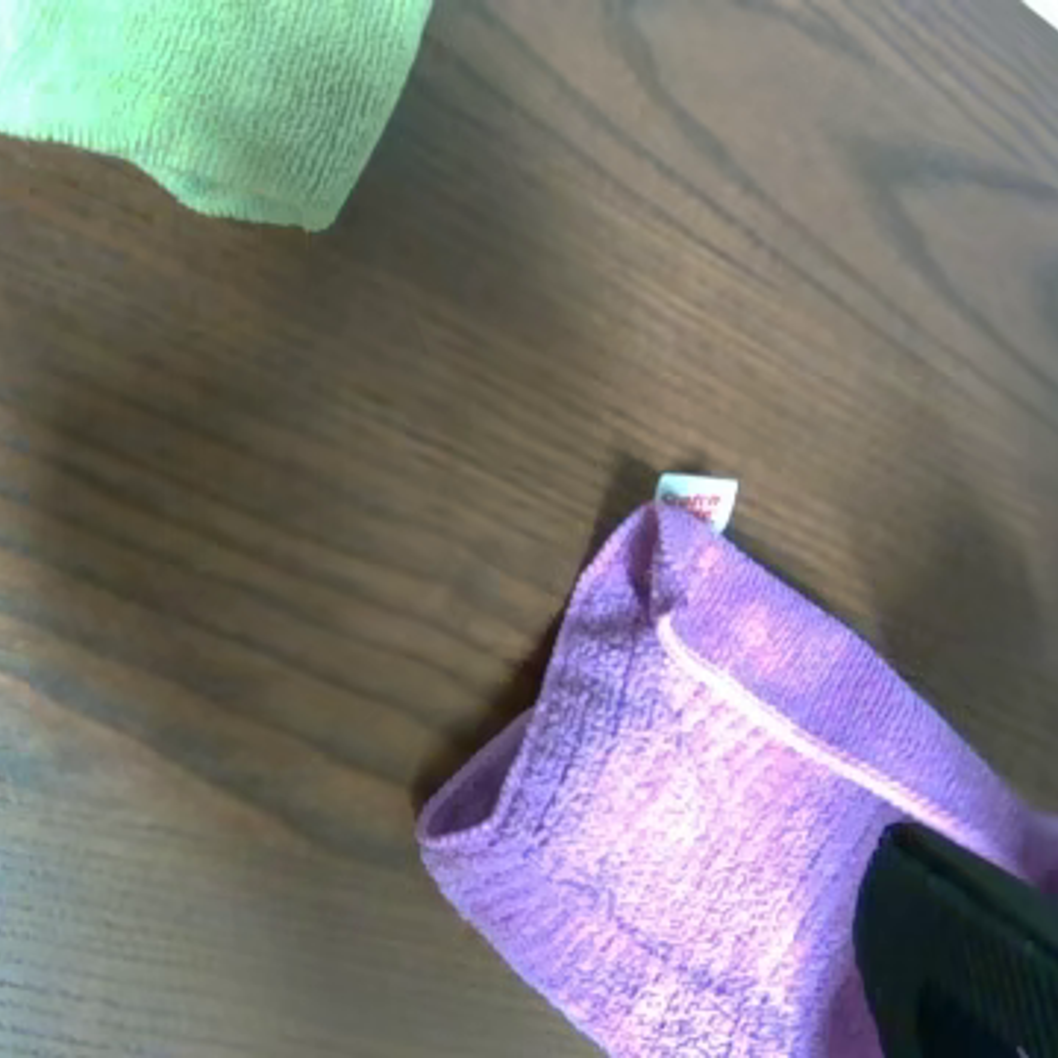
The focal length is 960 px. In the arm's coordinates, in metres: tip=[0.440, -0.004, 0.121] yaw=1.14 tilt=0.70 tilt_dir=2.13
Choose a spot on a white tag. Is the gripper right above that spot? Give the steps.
White tag: pixel (695, 495)
Going straight down, the gripper lands at: (162, 736)
Error right in the image: about 0.146 m
Error up in the image: about 0.064 m
Image right, in the arm's axes = (cos(yaw), sin(yaw)) = (cos(1.14), sin(1.14)) = (0.418, 0.909)
Image up, in the arm's axes = (-sin(yaw), cos(yaw)) = (-0.909, 0.418)
Move = error right * image right + error up * image up = 0.146 * (0.418, 0.909) + 0.064 * (-0.909, 0.418) = (0.003, 0.159) m
Target = tip + move = (0.440, -0.004) + (0.003, 0.159) = (0.443, 0.155) m
Distance to move = sqrt(0.003^2 + 0.159^2) = 0.159 m
Lined up (within 0.02 m)? 0.159 >= 0.02, so no
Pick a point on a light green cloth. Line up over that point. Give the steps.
Light green cloth: pixel (224, 89)
Going straight down, the gripper lands at: (162, 736)
Error right in the image: about 0.000 m
Error up in the image: about 0.131 m
Image right, in the arm's axes = (cos(yaw), sin(yaw)) = (cos(1.14), sin(1.14)) = (0.418, 0.909)
Image up, in the arm's axes = (-sin(yaw), cos(yaw)) = (-0.909, 0.418)
Move = error right * image right + error up * image up = 0.000 * (0.418, 0.909) + 0.131 * (-0.909, 0.418) = (-0.119, 0.055) m
Target = tip + move = (0.440, -0.004) + (-0.119, 0.055) = (0.321, 0.051) m
Distance to move = sqrt((-0.119)^2 + 0.055^2) = 0.131 m
Lined up already (within 0.02 m)? 0.131 >= 0.02, so no
